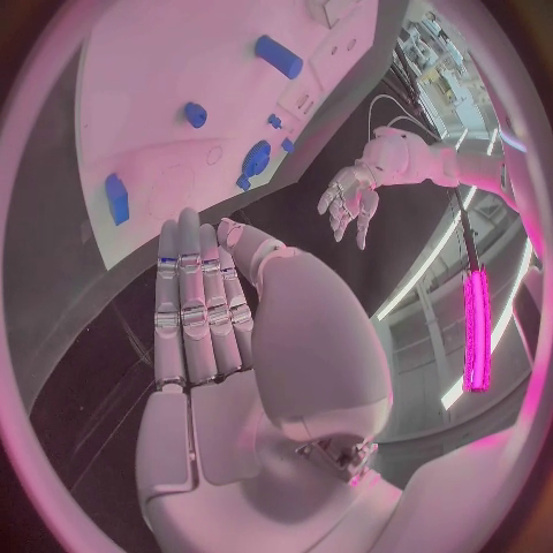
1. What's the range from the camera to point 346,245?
Roughly 104.5 centimetres.
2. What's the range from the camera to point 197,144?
Roughly 12.5 centimetres.
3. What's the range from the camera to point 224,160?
Roughly 18.2 centimetres.
